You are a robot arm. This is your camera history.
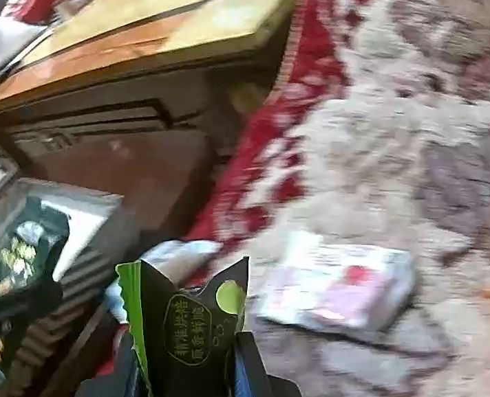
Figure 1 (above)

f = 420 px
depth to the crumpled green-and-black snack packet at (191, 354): 10.4 cm.
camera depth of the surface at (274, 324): 23.8 cm.
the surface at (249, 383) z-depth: 8.8 cm.
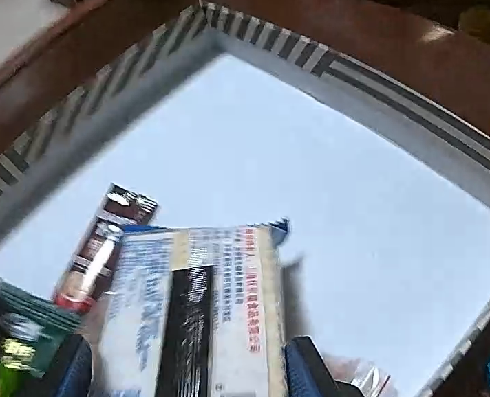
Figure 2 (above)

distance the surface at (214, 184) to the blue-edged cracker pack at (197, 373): 11.8 cm.
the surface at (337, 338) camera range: 16.0 cm.
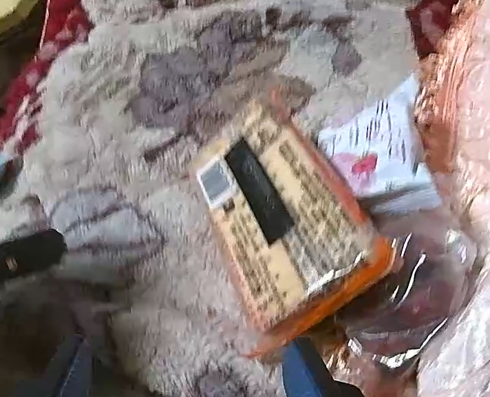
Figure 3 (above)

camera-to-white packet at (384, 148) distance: 17.5 cm.
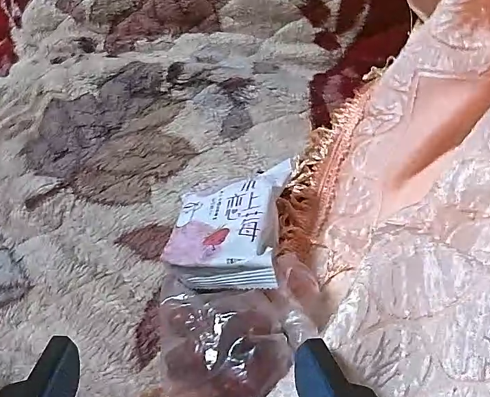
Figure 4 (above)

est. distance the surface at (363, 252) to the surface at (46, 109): 24.3 cm.
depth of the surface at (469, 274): 13.4 cm.
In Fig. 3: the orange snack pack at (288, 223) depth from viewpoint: 16.2 cm.
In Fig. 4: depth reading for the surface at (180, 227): 20.3 cm.
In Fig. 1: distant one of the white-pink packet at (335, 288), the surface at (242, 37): The surface at (242, 37).
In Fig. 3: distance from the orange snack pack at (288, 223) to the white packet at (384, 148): 5.6 cm.
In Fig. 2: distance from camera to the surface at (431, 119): 17.4 cm.
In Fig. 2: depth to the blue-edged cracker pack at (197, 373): 10.6 cm.
